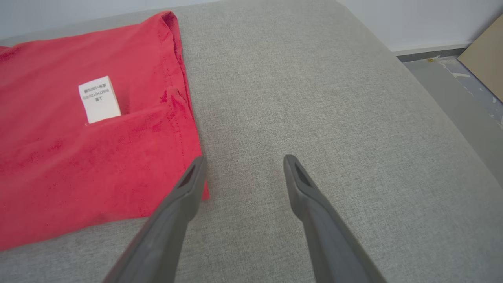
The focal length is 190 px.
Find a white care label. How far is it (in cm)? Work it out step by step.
Position in the image: (98, 97)
Edge pixels: (92, 80), (105, 118)
Size in pixels = √((105 - 92)² + (118 - 80)²) = 40 px
Real size ≈ 3.2 cm
Distance from the camera = focal length × real size / size in pixels = 190 × 3.2 / 40 = 15.2 cm
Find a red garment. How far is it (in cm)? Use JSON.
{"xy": [91, 174], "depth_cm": 14.0}
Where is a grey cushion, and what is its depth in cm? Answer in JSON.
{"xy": [304, 91], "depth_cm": 19.2}
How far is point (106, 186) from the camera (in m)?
0.138
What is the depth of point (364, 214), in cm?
14.3
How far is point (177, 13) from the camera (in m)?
0.257
